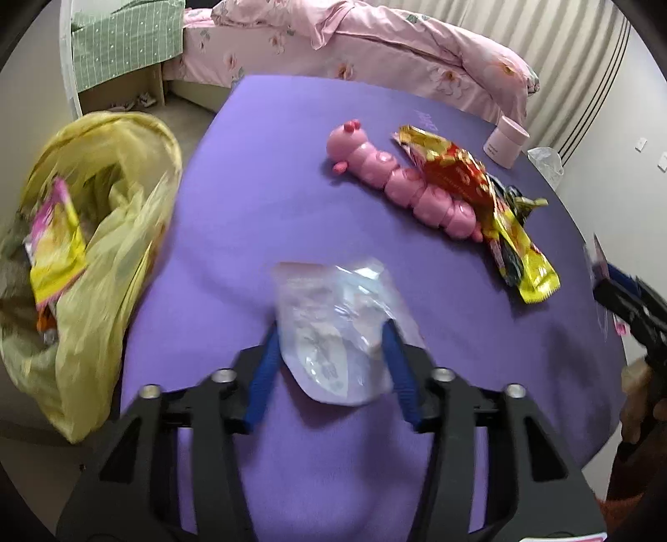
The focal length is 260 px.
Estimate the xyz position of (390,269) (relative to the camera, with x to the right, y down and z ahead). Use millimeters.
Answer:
(38, 2, 161)

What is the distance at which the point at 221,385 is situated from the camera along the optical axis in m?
0.069

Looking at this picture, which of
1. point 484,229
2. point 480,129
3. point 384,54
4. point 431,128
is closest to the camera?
point 484,229

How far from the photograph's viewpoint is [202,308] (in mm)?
127

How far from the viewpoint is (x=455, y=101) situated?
1.563ft

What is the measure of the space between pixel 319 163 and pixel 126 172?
16.9cm

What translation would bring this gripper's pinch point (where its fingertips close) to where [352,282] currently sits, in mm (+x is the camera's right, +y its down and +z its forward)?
(11, -26, 0)

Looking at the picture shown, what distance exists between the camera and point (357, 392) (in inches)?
4.29

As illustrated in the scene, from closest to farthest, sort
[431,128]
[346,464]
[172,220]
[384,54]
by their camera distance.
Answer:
[346,464], [172,220], [431,128], [384,54]

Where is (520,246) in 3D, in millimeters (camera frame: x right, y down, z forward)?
(171, -18, 184)

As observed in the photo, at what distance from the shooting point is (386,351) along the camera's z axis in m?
0.107

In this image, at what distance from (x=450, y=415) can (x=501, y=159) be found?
14.87 inches

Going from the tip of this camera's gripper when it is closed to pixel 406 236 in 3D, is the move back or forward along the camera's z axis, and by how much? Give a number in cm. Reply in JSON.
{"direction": "forward", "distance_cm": 5.0}

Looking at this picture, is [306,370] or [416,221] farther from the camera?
[416,221]

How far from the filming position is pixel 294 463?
3.66 inches

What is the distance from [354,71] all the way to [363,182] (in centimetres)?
61.4

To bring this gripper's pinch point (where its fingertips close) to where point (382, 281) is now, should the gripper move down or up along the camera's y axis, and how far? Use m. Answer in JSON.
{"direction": "up", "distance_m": 0.027}

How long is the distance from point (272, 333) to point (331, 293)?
0.035 metres

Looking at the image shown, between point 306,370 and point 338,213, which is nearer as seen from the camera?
point 306,370

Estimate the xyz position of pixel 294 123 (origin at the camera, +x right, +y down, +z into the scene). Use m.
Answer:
(-0.039, -0.155, 0.246)

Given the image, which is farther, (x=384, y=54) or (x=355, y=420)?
(x=384, y=54)

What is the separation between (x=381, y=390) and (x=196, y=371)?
0.092 meters

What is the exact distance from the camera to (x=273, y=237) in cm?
16.0

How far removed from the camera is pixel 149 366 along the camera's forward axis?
0.103 meters

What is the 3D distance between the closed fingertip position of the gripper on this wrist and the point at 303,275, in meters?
0.033

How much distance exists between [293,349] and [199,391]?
0.054 metres

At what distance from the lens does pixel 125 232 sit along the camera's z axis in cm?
11.5
